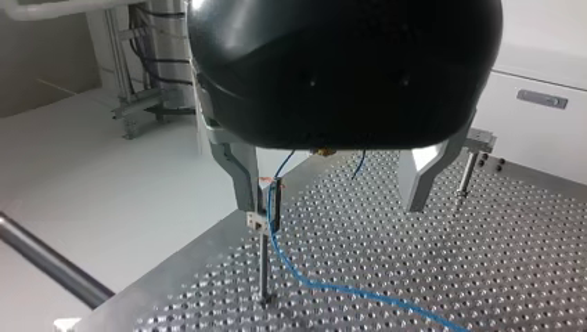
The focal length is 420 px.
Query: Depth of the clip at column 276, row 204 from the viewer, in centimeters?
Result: 38.8 centimeters.
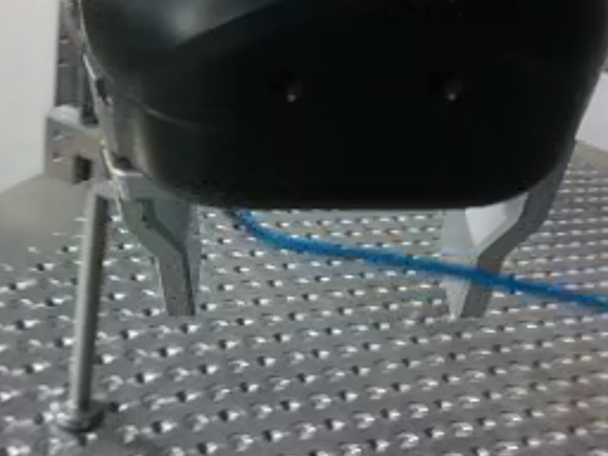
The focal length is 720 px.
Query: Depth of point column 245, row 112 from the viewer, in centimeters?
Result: 8.3 centimeters.
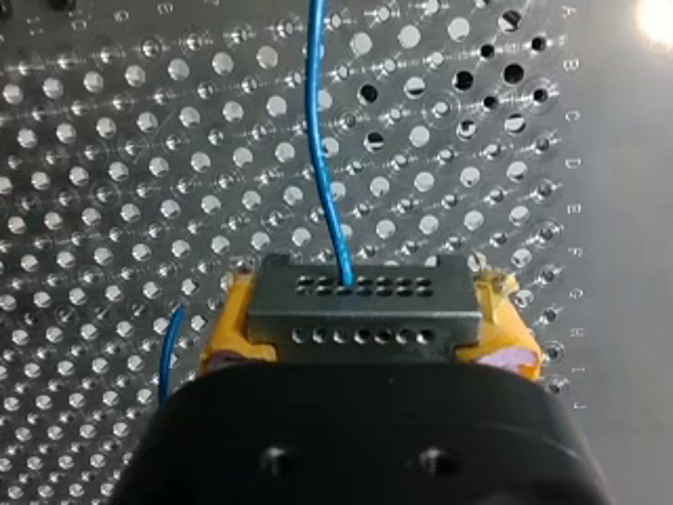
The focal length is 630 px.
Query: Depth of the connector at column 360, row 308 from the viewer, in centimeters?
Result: 11.6 centimeters.
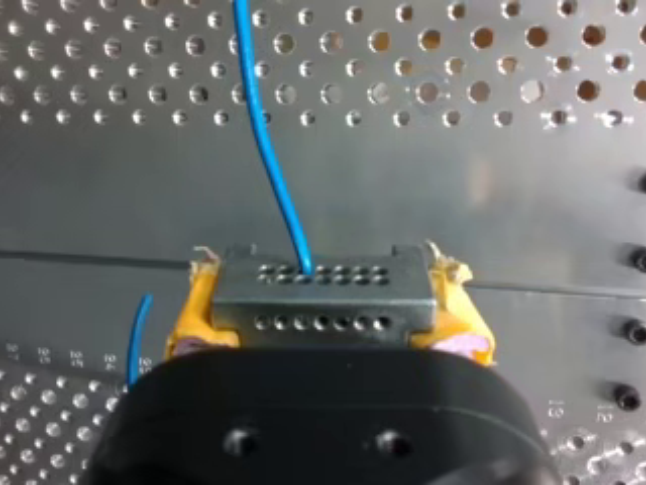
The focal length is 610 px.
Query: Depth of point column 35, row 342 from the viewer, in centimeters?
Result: 33.1 centimeters.
